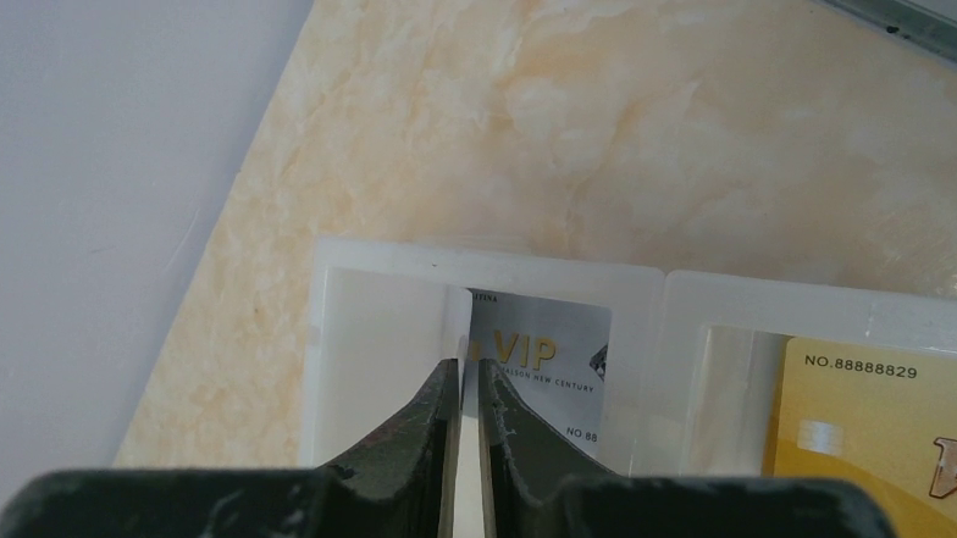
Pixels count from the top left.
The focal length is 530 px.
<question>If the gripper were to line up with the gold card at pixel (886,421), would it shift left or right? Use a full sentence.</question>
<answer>Aligning the TCP with the gold card at pixel (886,421) requires a shift to the right.</answer>
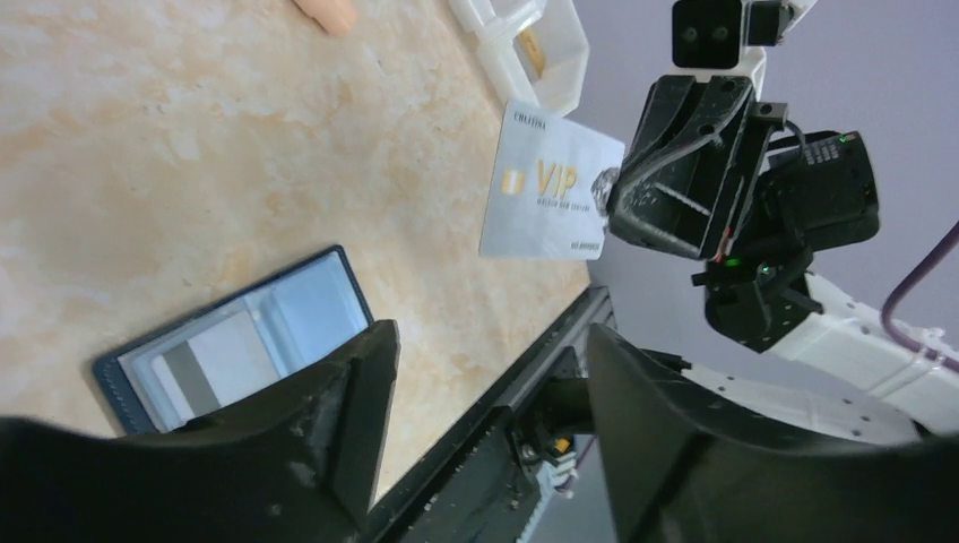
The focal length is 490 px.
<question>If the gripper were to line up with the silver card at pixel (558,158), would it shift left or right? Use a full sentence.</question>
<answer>Aligning the TCP with the silver card at pixel (558,158) requires a shift to the right.</answer>
